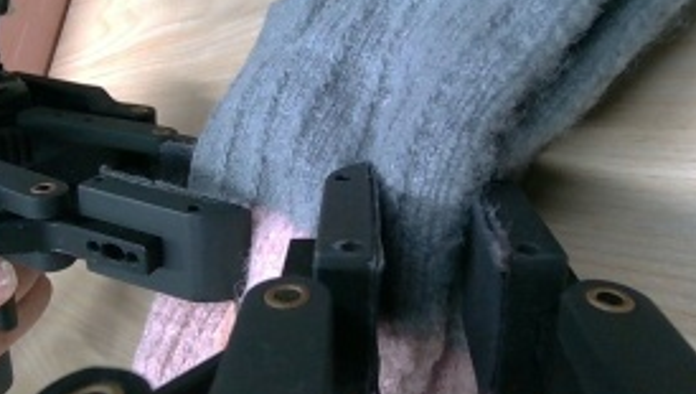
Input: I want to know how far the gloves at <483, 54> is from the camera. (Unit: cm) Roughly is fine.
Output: Looks like 9 centimetres.
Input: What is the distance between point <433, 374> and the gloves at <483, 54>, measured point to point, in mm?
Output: The distance is about 54 millimetres.
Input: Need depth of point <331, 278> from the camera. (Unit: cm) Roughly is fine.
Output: Roughly 7 centimetres.
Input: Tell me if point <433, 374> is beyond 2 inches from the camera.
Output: Yes.
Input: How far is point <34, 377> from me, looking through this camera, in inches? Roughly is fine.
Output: 11 inches.
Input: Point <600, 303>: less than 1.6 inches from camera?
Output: No.
